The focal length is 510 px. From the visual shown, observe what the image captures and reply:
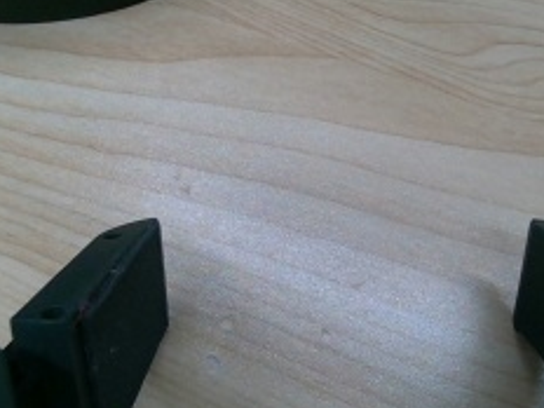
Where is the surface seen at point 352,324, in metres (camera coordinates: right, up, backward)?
(0.016, -0.024, -0.101)

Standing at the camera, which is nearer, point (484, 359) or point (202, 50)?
point (484, 359)

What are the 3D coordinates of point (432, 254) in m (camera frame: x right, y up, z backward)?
(0.035, -0.011, -0.108)

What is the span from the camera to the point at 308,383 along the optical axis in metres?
0.096

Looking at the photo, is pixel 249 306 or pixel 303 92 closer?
pixel 249 306

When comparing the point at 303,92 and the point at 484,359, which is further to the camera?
the point at 303,92

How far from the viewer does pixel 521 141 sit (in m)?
0.122

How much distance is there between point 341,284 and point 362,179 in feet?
0.089

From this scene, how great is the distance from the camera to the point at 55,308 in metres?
0.061

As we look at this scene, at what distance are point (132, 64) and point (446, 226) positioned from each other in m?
0.092

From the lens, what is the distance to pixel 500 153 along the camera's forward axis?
0.121 m

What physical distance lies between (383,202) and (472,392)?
4.4 cm

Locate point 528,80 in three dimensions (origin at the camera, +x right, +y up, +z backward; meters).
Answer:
(0.068, 0.032, -0.132)

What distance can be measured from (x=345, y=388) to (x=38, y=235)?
0.245 ft

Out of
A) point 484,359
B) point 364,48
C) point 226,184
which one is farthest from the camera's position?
point 364,48

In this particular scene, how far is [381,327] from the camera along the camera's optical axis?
100mm

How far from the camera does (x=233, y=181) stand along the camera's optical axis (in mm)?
120

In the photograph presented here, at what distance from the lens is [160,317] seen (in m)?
0.099

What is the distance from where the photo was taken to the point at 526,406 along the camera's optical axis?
3.58 inches

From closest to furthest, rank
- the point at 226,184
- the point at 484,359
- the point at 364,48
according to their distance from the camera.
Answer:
the point at 484,359 → the point at 226,184 → the point at 364,48

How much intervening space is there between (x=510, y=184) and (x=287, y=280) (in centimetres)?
5.7

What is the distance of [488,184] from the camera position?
4.59 inches
